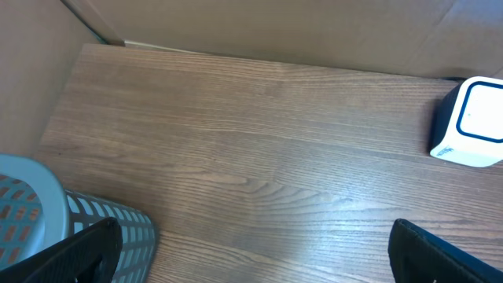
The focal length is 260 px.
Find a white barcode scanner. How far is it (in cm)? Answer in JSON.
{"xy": [467, 141], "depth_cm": 38.8}
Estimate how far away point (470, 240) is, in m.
0.403
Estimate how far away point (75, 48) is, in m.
0.636
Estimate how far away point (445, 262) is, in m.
0.066
